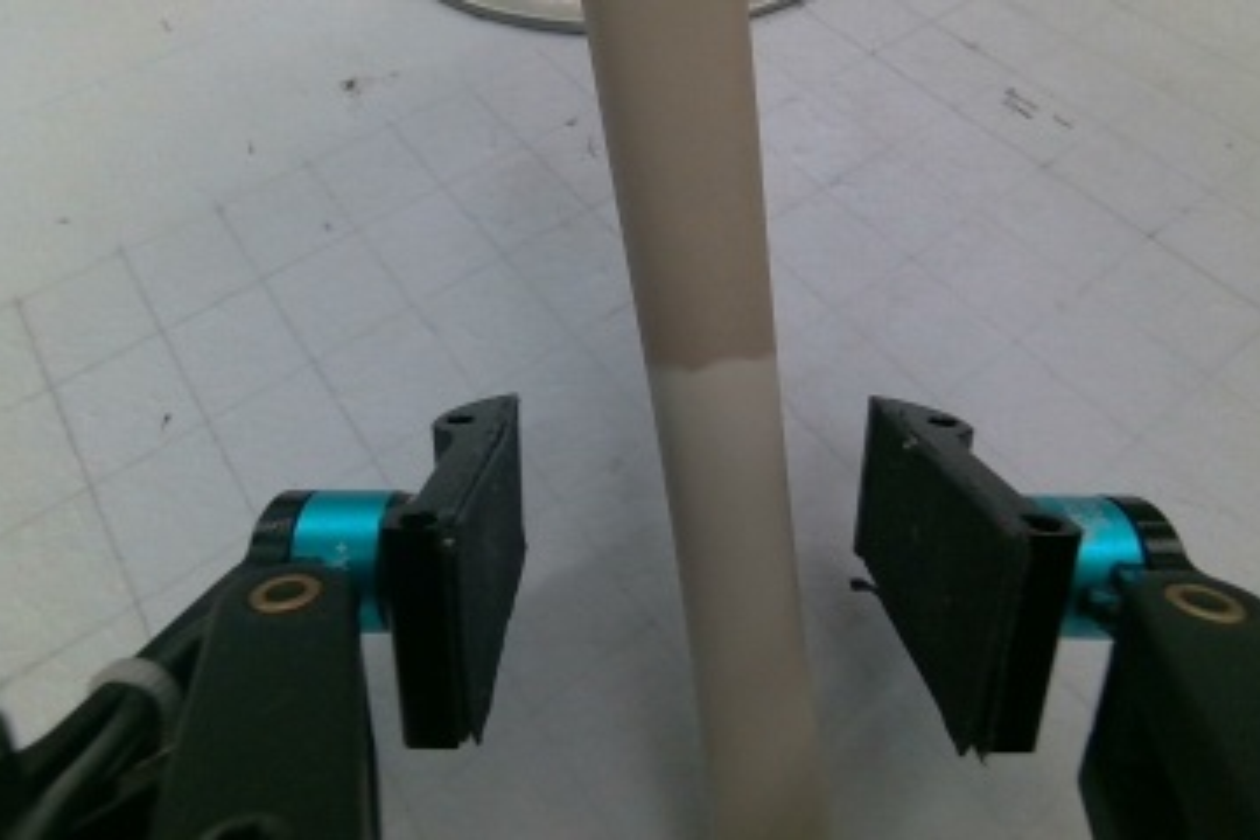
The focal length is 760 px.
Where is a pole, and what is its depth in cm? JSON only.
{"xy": [715, 411], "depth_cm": 7.5}
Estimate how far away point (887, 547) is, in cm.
8.9
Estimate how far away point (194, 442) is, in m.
0.13
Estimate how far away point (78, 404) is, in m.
0.13
